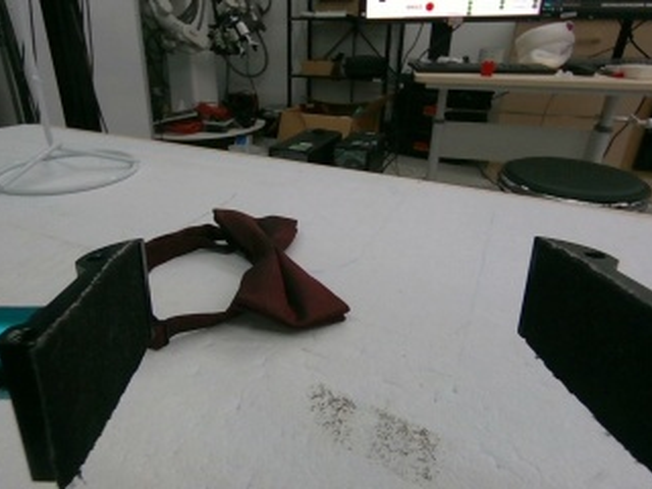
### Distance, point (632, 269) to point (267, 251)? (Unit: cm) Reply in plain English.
About 22.1 cm.

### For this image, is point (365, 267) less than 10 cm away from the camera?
no

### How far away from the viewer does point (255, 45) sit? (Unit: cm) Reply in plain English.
295.1 cm.

